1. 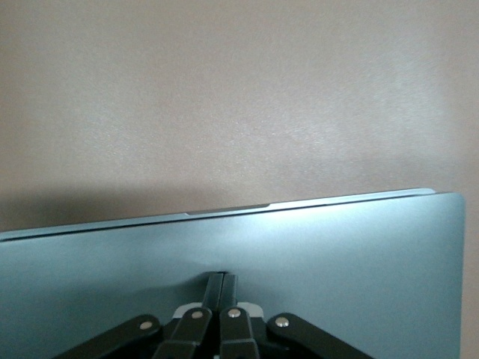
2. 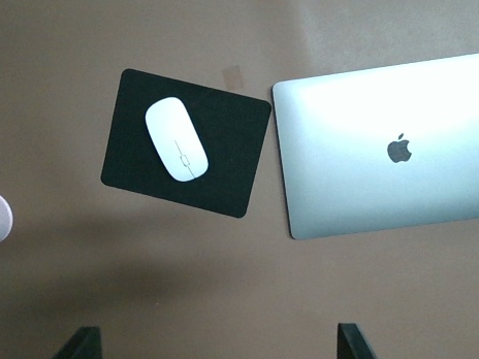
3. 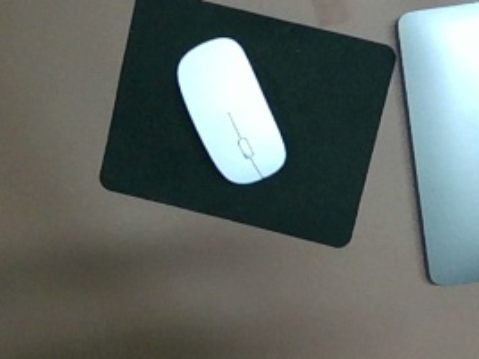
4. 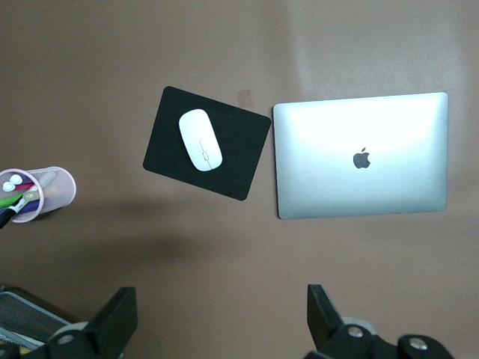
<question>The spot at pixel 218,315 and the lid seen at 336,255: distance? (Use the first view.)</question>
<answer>My estimate is 8.8 cm.</answer>
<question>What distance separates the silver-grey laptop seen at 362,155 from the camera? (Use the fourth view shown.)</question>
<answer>Looks like 51.7 cm.</answer>
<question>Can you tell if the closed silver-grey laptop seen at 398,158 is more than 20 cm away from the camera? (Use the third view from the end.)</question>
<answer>Yes</answer>
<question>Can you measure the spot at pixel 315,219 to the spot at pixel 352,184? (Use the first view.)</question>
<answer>Best guess: 4.7 cm.</answer>
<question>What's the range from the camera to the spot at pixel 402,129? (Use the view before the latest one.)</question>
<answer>Looks like 52.0 cm.</answer>
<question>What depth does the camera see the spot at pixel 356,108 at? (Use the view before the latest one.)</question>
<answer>Maybe 52.6 cm.</answer>
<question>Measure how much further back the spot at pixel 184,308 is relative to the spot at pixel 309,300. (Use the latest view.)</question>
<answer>That's about 43.8 cm.</answer>
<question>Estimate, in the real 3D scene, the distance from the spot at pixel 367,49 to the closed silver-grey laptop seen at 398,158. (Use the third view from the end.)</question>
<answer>Close to 14.5 cm.</answer>
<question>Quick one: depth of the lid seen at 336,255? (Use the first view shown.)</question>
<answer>That's 17.9 cm.</answer>
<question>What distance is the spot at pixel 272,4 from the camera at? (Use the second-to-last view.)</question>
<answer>The camera is 53.2 cm from the spot at pixel 272,4.</answer>
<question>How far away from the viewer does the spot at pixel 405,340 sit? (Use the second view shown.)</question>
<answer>It's roughly 54.9 cm from the lens.</answer>
